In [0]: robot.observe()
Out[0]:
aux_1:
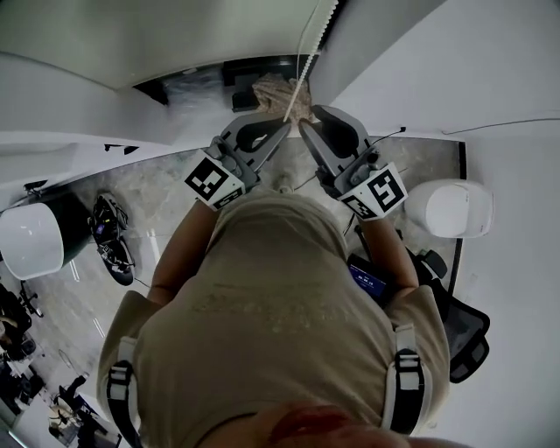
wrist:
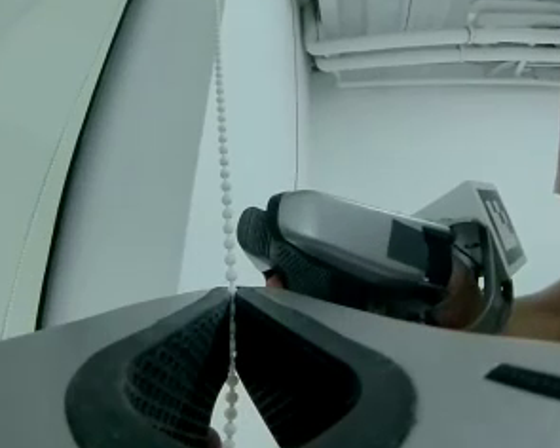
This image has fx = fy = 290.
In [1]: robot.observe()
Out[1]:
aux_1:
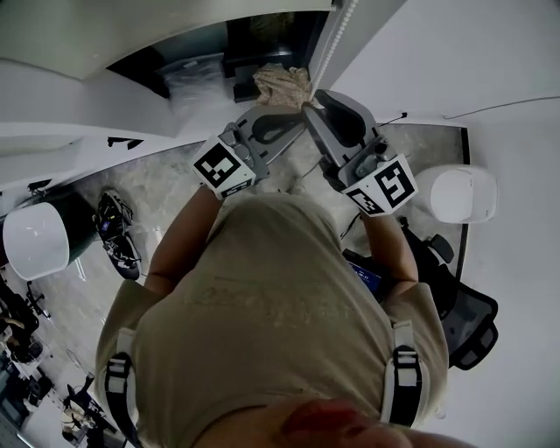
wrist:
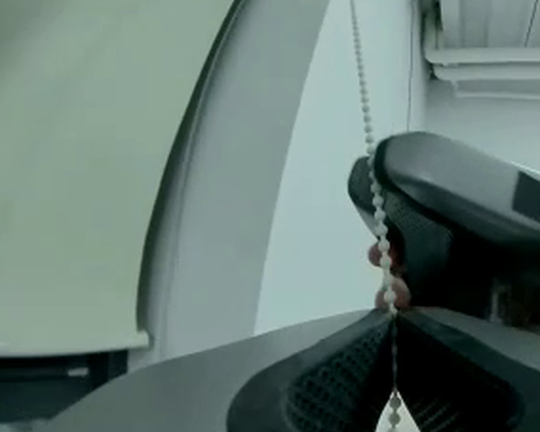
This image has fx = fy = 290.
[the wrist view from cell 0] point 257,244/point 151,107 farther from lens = Point 151,107
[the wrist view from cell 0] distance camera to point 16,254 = 32.6 centimeters
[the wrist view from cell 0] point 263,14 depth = 60.8 centimeters
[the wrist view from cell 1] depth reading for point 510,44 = 131.4 centimeters
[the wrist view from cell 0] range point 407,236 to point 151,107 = 38.6 centimeters
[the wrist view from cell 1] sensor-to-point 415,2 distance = 115.6 centimeters
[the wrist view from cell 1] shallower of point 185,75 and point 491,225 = Point 491,225
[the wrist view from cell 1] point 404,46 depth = 88.8 centimeters
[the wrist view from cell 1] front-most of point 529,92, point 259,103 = Point 259,103
